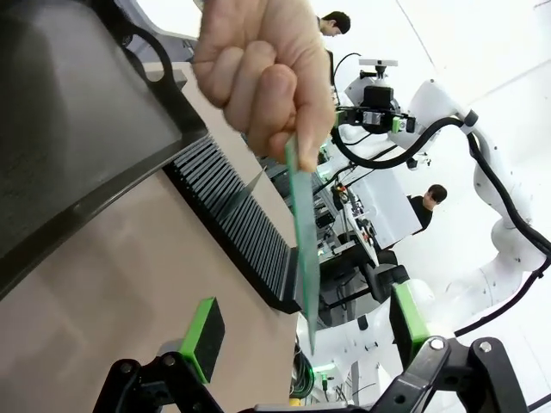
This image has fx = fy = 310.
**Question:** What distance is the spot at pixel (59,366) from the camera at? (Unit: cm) Leave out the unit.
**Answer:** 18.9

**Question:** I want the one farther from the camera, the spot at pixel (400,385) or the spot at pixel (312,95).
**Answer:** spot at pixel (312,95)

**Question:** Identify whichever of the spot at pixel (187,307) and the spot at pixel (375,206) lies farther from the camera.
**Answer:** spot at pixel (375,206)

**Question:** Am I right that the spot at pixel (355,24) is closer to the camera than the spot at pixel (277,329), or not?
**Answer:** No

**Question:** distance the spot at pixel (375,206) and the spot at pixel (59,366)
(Unit: cm) Leave out the unit.
**Answer:** 247.2

**Question:** how far between the spot at pixel (355,24) and the spot at pixel (277,329)
(Unit: cm) Leave out the unit.
**Answer:** 349.3

